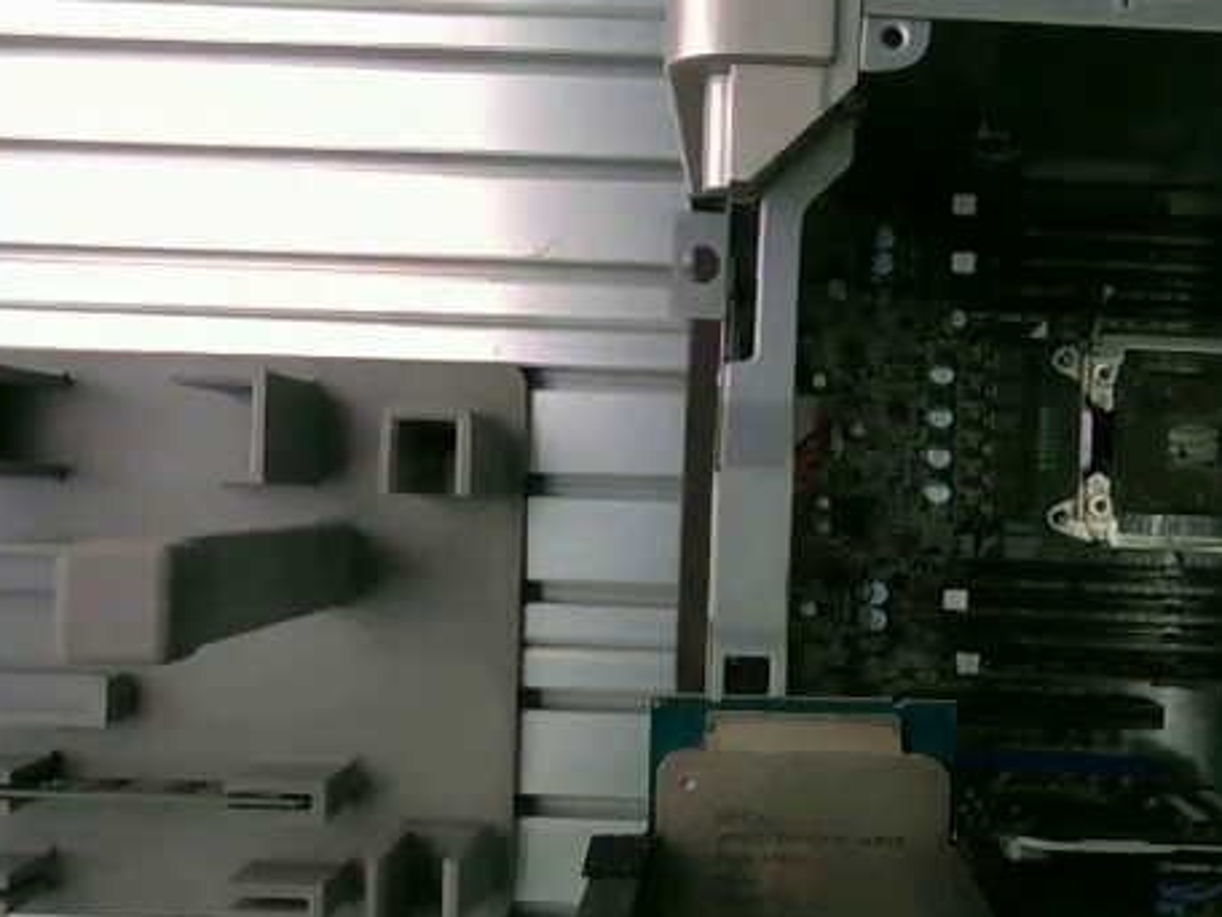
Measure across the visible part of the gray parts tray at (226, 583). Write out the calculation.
True span ≈ 20.4 cm
Opposite edges: (195, 915), (212, 360)
Span in the image = √((212 − 195)² + (915 − 360)²) = 555 px
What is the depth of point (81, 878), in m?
0.387
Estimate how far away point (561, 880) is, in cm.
39.3
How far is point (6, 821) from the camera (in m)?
0.387
